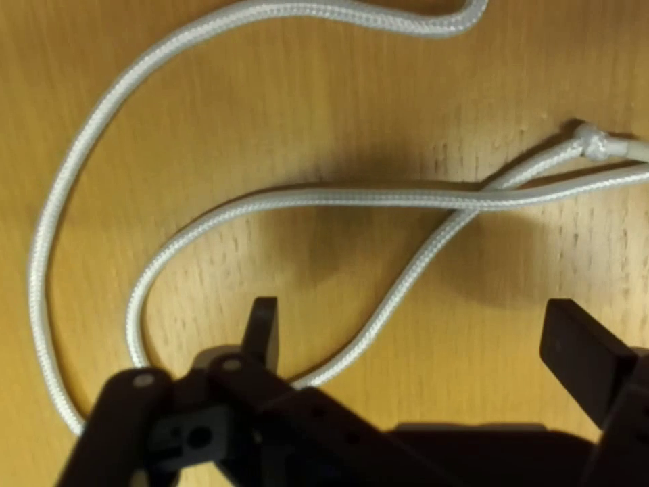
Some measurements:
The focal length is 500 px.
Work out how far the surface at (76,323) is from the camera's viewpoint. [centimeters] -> About 20.1 centimeters from the camera.
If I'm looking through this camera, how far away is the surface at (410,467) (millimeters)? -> The depth is 75 millimeters.
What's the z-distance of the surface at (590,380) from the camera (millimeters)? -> Approximately 134 millimeters.
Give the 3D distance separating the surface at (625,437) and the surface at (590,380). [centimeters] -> It's about 5.3 centimeters.
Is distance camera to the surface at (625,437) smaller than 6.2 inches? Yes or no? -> yes
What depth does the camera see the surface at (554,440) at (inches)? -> Approximately 3.7 inches.
